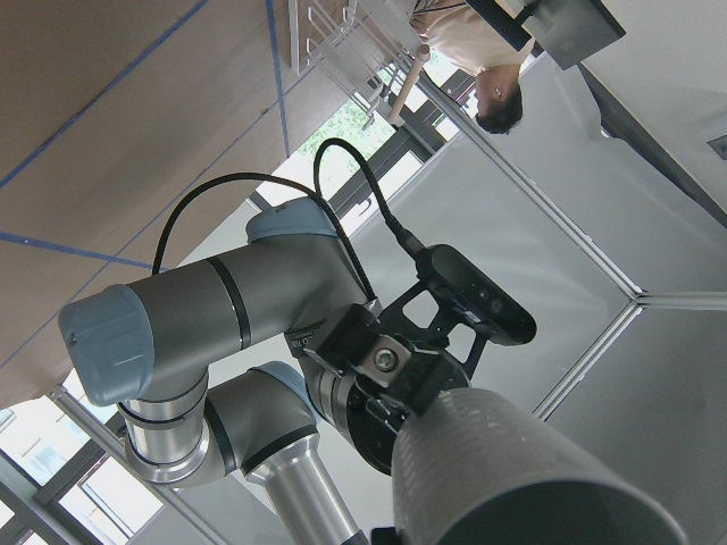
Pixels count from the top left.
ok so pixel column 653, row 30 and pixel column 216, row 345, which one is further away from the camera in this shot
Reply in plain English. -> That would be pixel column 653, row 30.
I need to know which of pixel column 267, row 108 and pixel column 375, row 418 is farther from the camera. Reply in plain English. -> Pixel column 267, row 108 sits farther back.
Next: pixel column 249, row 327 or pixel column 692, row 16, which is closer to the camera? Reply in plain English. -> Pixel column 249, row 327.
What distance is there between pixel column 653, row 30 and pixel column 558, row 25? Measure in mm. Reply in plain English. -> I get 1682 millimetres.
Straight-line distance, pixel column 375, row 418 to pixel column 216, row 345? Measure in mm. Reply in plain English. -> Approximately 141 millimetres.
What is the direct line distance between pixel column 267, row 108 and pixel column 692, row 16? Measure in mm. Reply in plain English. -> 2102 millimetres
